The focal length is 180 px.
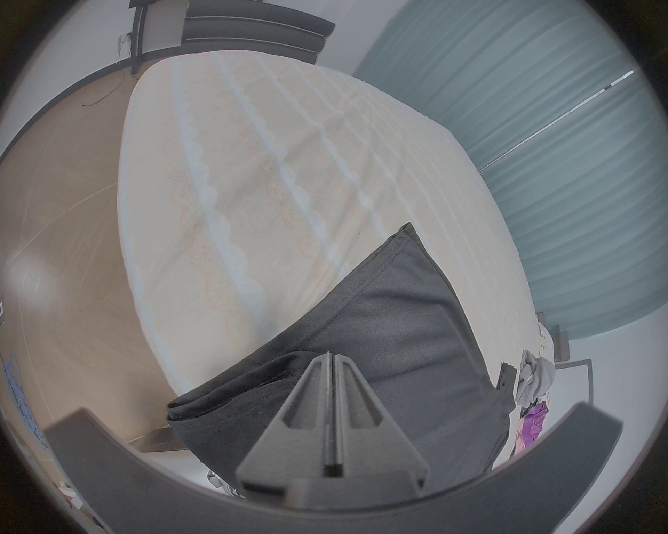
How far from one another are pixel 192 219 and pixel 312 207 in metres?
0.101

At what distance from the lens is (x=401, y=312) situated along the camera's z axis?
0.559 feet

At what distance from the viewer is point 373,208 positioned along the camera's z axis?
0.667 feet

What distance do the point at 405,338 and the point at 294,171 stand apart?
0.197m

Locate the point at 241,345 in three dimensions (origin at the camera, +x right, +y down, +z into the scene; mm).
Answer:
(-61, 52, 107)

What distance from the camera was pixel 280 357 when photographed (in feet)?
0.359

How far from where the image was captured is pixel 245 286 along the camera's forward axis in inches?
4.67

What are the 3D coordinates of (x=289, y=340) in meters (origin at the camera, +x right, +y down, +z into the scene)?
(-0.030, 0.051, 0.118)

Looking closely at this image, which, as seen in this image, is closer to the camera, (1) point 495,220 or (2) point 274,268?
(2) point 274,268

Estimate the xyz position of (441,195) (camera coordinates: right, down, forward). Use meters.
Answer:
(0.223, -0.147, 0.324)

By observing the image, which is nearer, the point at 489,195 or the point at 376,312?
the point at 376,312

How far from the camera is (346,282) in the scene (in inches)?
6.12

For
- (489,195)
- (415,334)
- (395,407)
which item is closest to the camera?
(395,407)

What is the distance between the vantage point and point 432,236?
0.828 feet

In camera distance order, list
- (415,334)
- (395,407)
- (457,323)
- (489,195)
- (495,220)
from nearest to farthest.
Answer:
1. (395,407)
2. (415,334)
3. (457,323)
4. (495,220)
5. (489,195)

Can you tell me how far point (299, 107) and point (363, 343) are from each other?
307mm

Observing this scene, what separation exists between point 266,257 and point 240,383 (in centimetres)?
8.9

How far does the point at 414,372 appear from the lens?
0.158m

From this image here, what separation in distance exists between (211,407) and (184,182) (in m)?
0.165

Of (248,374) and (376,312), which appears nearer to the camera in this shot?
(248,374)

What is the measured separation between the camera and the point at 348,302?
14.8 cm

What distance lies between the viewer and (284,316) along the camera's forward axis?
12.5 cm

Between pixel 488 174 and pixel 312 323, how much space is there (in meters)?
1.613
